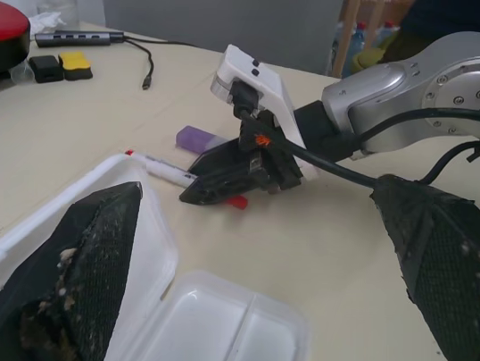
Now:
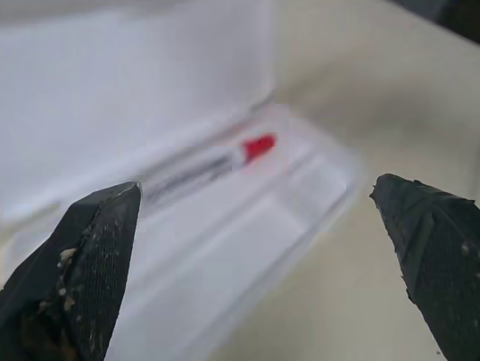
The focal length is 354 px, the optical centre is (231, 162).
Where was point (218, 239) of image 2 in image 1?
out of view
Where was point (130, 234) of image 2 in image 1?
on the gripper
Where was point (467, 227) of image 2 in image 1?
on the gripper
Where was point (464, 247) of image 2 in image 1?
on the gripper
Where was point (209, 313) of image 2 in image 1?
out of view
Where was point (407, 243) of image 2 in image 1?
on the gripper
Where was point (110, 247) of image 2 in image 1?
on the gripper
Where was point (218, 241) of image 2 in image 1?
out of view
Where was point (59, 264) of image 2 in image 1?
on the gripper
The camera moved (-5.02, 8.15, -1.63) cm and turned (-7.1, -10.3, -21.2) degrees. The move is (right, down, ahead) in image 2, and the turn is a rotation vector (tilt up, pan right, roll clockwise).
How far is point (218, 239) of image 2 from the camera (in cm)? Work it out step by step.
In image 1: out of view, so can't triangulate
Estimated depth ≈ 17.8 cm
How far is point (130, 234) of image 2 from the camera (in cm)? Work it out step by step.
In image 1: it moves with the camera, so can't triangulate
Estimated depth ≈ 9.5 cm
